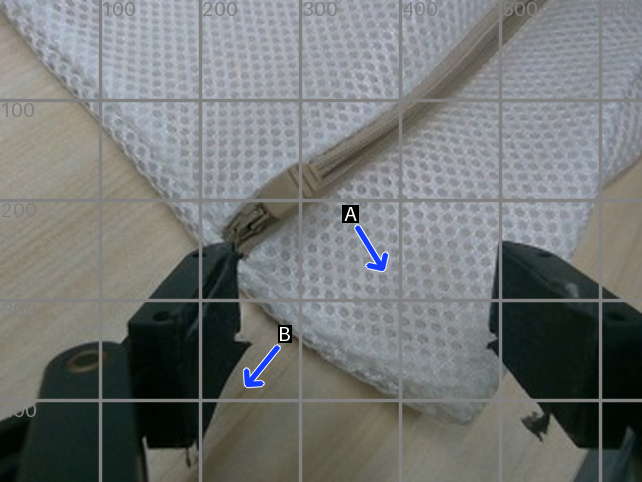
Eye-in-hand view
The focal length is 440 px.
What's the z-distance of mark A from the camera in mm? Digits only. 128
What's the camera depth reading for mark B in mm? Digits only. 116
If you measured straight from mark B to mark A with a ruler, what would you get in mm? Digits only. 50
